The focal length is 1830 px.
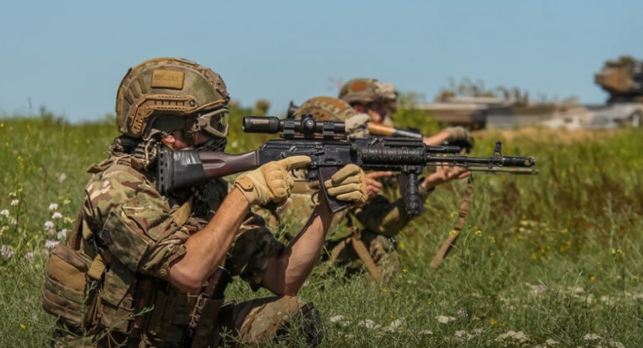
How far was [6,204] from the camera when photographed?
44.9ft

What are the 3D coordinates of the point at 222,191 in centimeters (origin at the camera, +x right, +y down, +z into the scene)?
(-51, 9, 942)

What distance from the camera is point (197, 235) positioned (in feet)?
26.5

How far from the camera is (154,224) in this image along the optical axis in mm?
8086

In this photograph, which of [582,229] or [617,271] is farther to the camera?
[582,229]

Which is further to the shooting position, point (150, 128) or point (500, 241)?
point (500, 241)

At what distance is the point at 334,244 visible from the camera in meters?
14.0

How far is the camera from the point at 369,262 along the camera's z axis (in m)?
13.1

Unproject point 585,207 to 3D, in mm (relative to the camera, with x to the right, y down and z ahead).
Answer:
(2473, 319, 17109)

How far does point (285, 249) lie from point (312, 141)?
0.57 metres

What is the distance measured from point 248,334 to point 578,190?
908 centimetres

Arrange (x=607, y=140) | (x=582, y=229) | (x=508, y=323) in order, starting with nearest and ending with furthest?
(x=508, y=323)
(x=582, y=229)
(x=607, y=140)

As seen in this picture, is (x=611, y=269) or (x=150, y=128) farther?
(x=611, y=269)

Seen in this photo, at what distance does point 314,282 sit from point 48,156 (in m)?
5.33

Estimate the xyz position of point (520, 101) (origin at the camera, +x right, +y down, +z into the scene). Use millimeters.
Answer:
(4849, -1756, 44466)

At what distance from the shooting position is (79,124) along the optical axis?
27.5 meters

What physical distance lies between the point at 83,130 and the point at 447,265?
12.8 metres

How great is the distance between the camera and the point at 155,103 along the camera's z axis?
852cm

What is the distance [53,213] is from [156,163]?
346cm

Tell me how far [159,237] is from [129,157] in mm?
688

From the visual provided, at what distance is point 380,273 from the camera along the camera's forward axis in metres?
13.0

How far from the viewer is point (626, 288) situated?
12783mm

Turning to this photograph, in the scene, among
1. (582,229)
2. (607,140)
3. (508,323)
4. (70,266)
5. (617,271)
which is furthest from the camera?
(607,140)
